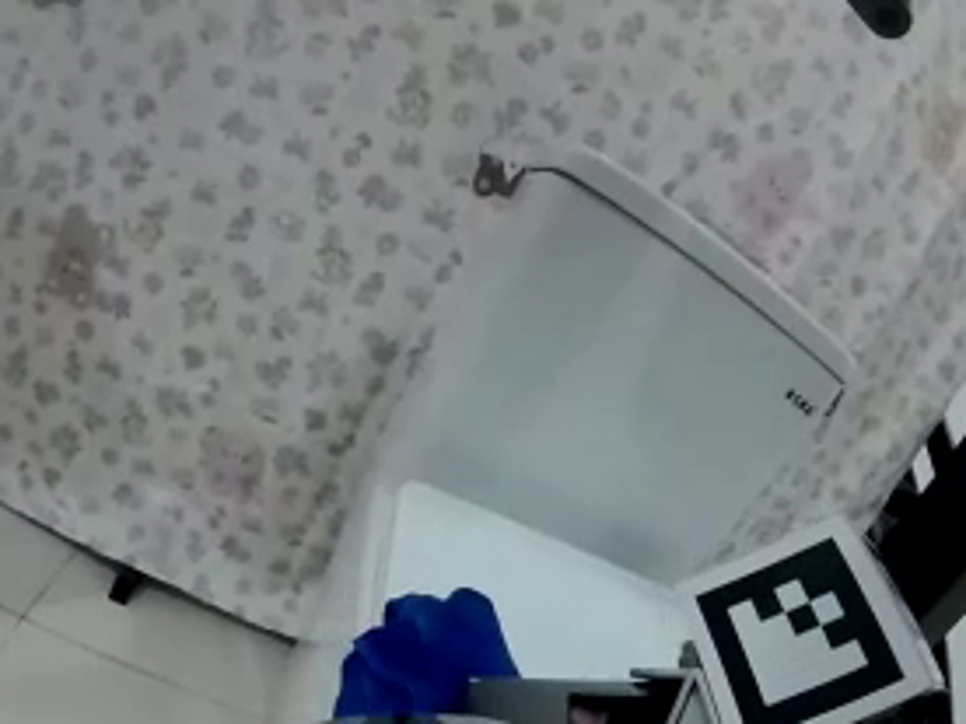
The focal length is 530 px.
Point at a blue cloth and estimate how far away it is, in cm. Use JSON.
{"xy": [432, 645], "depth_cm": 24.8}
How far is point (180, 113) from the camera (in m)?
0.49
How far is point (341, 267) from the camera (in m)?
0.57
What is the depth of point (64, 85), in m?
0.47
